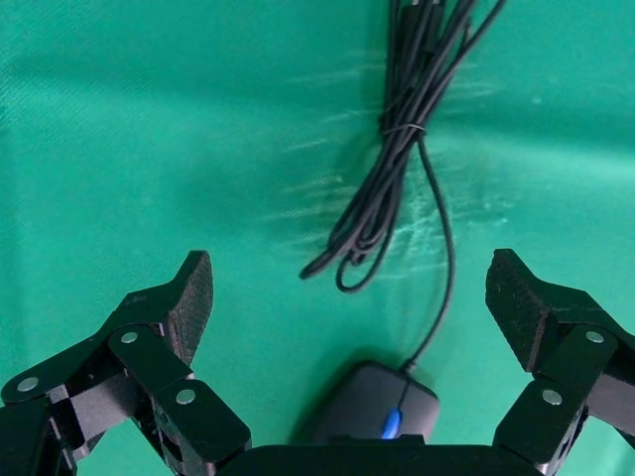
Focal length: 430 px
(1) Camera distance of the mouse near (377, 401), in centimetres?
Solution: 21.7 cm, roughly.
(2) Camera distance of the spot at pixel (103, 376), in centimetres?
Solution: 9.6 cm, roughly.
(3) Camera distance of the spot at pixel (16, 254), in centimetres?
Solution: 18.5 cm, roughly.
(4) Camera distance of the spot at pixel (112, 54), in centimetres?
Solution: 17.1 cm, roughly.
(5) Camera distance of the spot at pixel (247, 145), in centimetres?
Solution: 18.5 cm, roughly.
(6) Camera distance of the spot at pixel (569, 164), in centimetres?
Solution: 20.3 cm, roughly.
